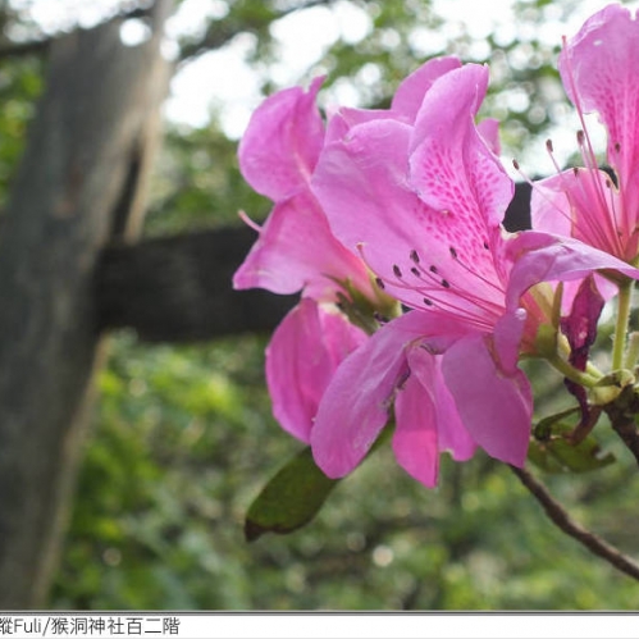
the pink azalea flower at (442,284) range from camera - 30.5 centimeters.
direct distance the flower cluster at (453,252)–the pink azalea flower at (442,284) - 1.0 centimeters.
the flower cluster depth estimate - 31.1 centimeters.
